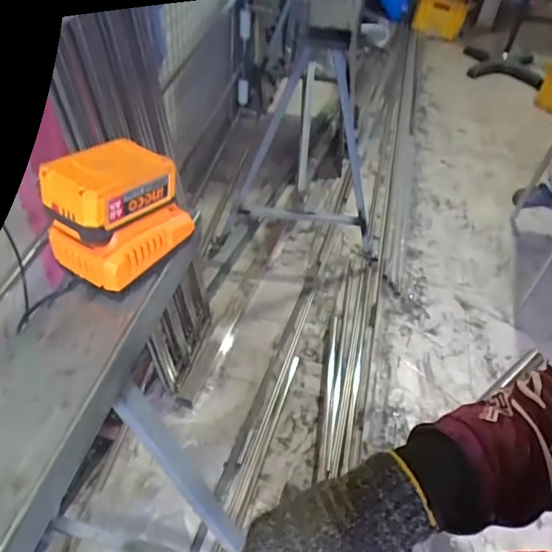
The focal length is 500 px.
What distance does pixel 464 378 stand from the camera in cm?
156.8

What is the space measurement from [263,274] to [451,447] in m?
1.539

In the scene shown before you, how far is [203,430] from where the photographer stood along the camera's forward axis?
138.2 centimetres

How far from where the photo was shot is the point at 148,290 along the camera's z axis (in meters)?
0.519

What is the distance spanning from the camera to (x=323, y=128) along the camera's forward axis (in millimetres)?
2490

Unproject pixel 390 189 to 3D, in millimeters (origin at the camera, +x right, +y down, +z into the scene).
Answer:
(497, -375, 2176)

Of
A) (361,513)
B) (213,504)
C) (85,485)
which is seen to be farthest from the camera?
(85,485)

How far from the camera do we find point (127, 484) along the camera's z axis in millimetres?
1267

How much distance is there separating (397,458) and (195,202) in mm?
1781

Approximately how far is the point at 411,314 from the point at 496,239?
2.309 ft

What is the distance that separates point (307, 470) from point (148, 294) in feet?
3.157

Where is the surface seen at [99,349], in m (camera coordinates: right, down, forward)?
(-0.164, 0.068, 0.466)

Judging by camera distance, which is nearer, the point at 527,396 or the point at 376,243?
the point at 527,396

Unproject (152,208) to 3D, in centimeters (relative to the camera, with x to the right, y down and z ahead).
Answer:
(-12.2, -6.7, 49.3)

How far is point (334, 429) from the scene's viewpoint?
1424 mm

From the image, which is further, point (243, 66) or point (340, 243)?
point (243, 66)

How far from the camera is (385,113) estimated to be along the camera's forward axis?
8.518ft

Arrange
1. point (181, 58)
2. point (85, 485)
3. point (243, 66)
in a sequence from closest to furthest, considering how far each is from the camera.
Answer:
point (85, 485) → point (181, 58) → point (243, 66)

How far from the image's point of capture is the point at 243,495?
127.0 cm

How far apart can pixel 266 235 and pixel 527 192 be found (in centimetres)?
131.1

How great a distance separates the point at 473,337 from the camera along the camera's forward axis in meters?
1.707

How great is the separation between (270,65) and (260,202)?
0.678m
